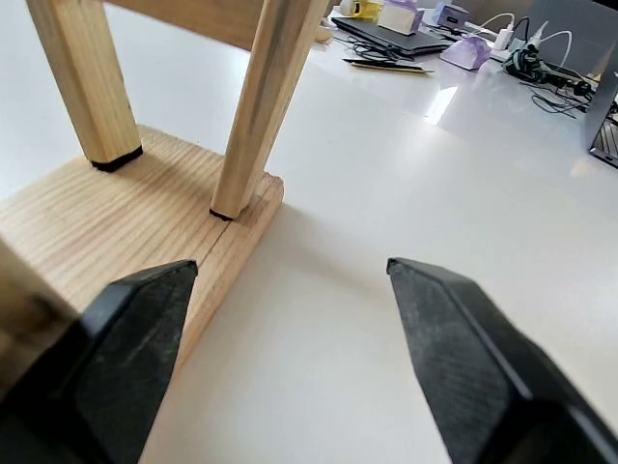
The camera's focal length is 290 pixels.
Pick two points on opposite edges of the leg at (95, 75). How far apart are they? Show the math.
Actual span ≈ 3.4 cm
Edge pixels: (60, 88), (119, 68)
Span in pixels = √((119 - 60)² + (88 - 68)²) = 62 px
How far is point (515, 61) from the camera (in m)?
0.81
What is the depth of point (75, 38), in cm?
14.8
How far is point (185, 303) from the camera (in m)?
0.10
